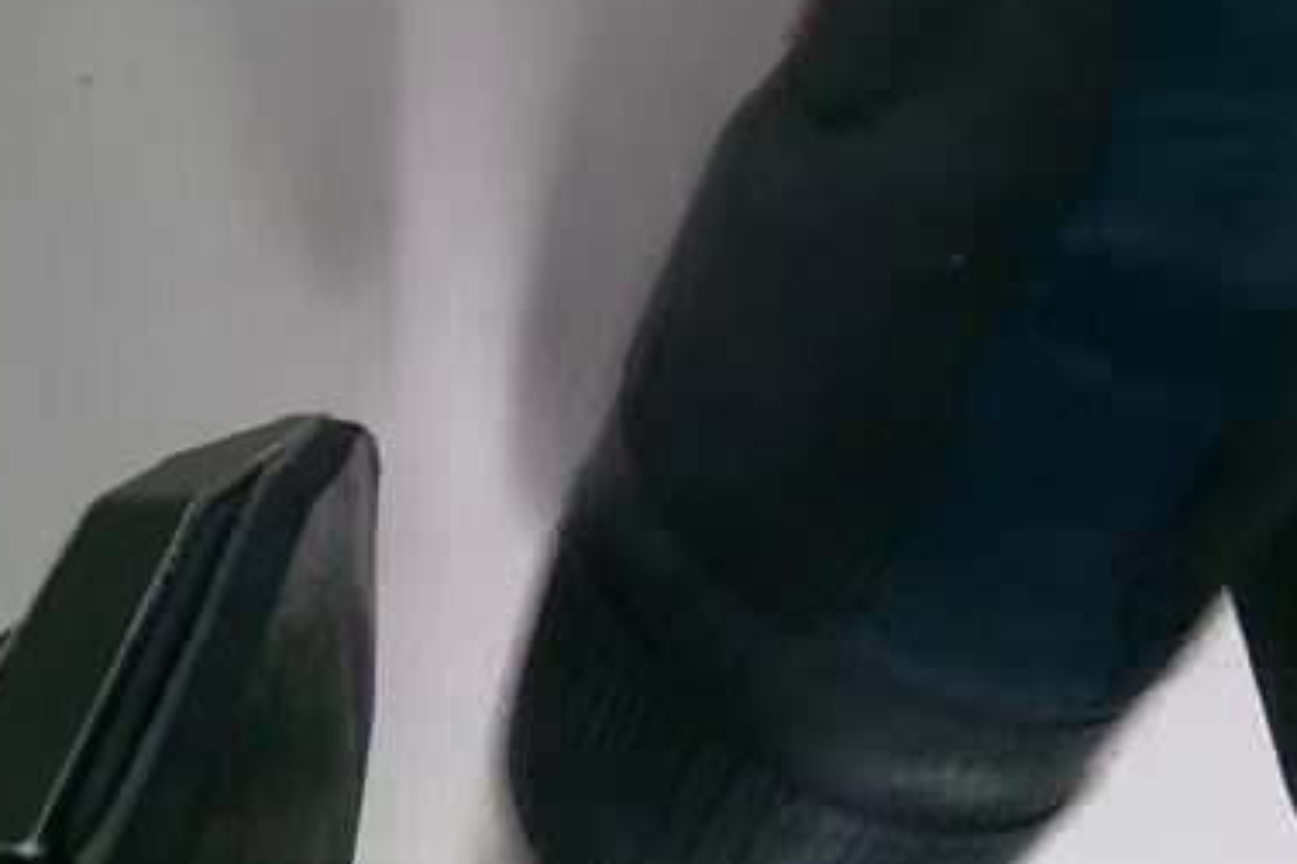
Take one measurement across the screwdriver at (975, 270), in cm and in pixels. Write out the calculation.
True size ≈ 3.8 cm
Edge pixels: (739, 111), (1295, 486)
Size in pixels = √((1295 - 739)² + (486 - 111)²) = 671 px
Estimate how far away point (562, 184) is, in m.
0.10
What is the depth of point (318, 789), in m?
0.08
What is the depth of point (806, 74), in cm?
7.6
